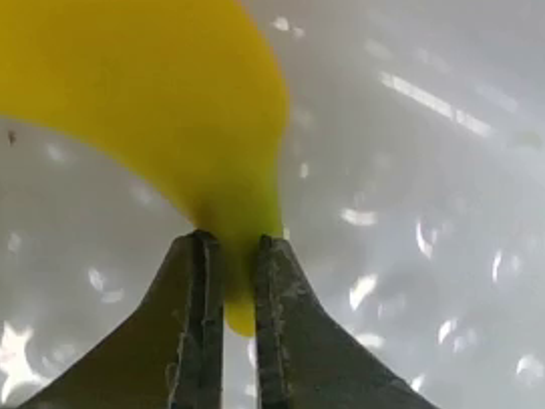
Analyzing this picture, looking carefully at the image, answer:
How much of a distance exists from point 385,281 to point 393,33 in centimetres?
4.8

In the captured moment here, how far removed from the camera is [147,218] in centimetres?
16.3

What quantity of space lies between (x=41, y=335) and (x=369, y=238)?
6.5cm

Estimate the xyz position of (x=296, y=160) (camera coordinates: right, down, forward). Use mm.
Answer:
(4, -8, 164)

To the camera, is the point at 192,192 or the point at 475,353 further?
the point at 475,353

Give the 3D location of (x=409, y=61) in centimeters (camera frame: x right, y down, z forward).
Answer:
(2.5, -2.7, 16.2)

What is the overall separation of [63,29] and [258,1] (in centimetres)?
3.5

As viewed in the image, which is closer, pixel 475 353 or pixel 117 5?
pixel 117 5

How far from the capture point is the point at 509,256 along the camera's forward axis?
0.177 m

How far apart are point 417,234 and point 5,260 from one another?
0.257ft

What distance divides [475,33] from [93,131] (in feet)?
0.240

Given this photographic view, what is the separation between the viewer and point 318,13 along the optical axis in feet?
0.516

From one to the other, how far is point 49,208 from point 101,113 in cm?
2.1

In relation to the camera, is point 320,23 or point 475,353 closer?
point 320,23

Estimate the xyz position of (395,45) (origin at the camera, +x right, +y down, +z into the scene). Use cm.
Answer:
(2.3, -3.0, 16.1)

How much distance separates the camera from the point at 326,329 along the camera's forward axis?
10.2cm

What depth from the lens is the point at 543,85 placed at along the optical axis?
0.168 metres

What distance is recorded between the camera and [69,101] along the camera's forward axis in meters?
0.152

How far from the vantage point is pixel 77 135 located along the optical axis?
157 mm

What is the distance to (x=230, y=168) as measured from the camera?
157 millimetres

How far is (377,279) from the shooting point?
173 mm
